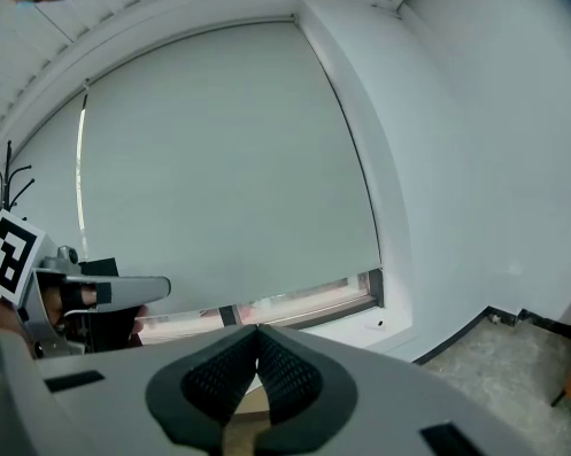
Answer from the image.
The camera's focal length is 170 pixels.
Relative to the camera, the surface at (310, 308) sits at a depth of 107.6 cm.
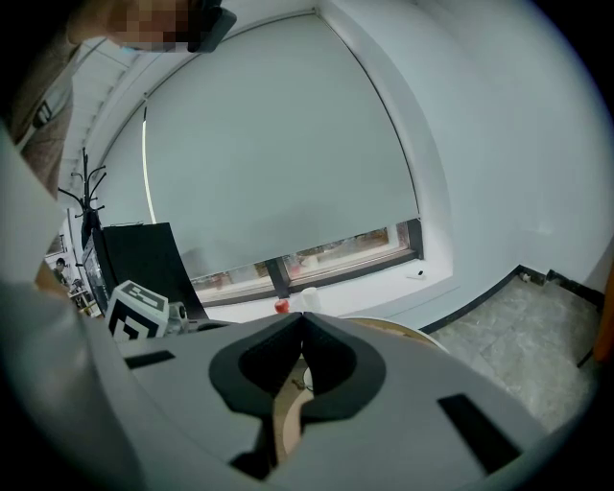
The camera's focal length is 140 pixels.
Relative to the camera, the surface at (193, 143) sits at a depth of 66.4 cm.
